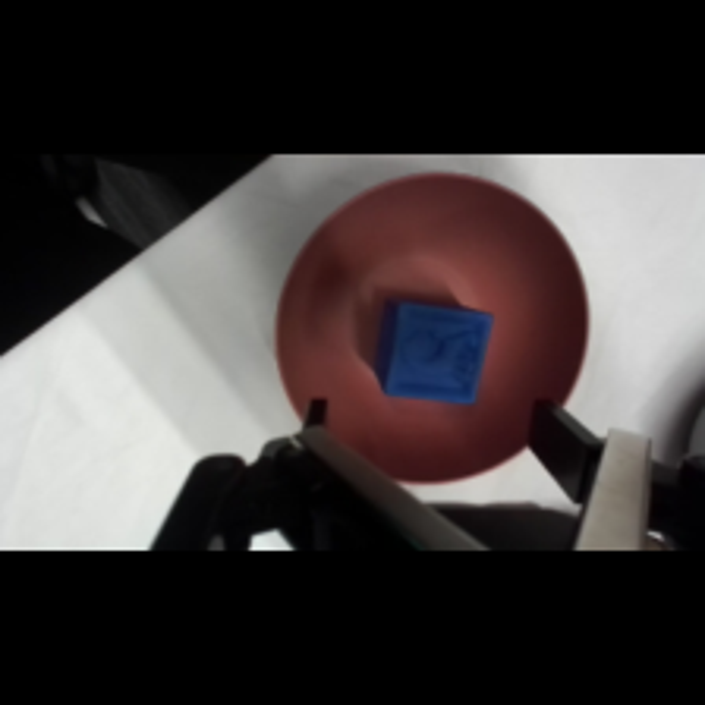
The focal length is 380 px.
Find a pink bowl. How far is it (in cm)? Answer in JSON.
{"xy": [332, 284], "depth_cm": 24.2}
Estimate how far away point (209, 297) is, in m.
0.257
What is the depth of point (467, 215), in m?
0.218
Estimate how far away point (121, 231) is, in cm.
113.8
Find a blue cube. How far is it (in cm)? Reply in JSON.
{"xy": [435, 350], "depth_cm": 21.7}
